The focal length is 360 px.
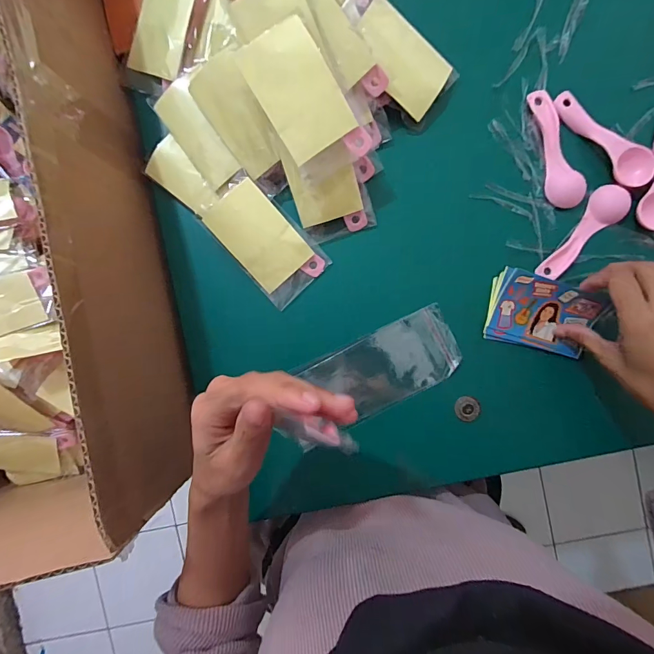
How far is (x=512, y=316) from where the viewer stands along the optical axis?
13.46 inches

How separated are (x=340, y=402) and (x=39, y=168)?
239 millimetres

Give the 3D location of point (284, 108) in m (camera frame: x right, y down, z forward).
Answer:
(-0.034, -0.176, 0.292)

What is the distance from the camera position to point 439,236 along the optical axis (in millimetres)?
361

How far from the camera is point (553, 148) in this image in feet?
1.129

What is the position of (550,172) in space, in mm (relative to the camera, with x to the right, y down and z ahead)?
(213, -147, 346)

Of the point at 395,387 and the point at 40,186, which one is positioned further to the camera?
the point at 395,387

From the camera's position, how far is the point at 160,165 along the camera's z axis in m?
0.342

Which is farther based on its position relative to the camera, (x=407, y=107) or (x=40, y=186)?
(x=407, y=107)

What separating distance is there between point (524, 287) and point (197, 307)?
0.310 m

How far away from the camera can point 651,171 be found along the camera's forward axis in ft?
1.095

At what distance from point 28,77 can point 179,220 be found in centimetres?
13.9

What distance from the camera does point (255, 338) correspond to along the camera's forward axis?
356 mm

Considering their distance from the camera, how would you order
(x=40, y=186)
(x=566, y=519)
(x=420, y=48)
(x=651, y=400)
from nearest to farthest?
(x=40, y=186)
(x=651, y=400)
(x=420, y=48)
(x=566, y=519)

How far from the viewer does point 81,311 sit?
24.3 cm

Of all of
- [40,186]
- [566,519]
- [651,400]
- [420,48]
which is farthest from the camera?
[566,519]

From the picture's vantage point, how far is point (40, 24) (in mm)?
261

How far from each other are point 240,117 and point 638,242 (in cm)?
38.6

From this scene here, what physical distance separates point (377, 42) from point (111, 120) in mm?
248

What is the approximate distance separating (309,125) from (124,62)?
218mm

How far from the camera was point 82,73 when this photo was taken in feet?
0.992

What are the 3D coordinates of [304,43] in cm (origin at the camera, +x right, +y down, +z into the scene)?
(-1.7, -21.8, 27.8)

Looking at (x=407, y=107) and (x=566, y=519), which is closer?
(x=407, y=107)
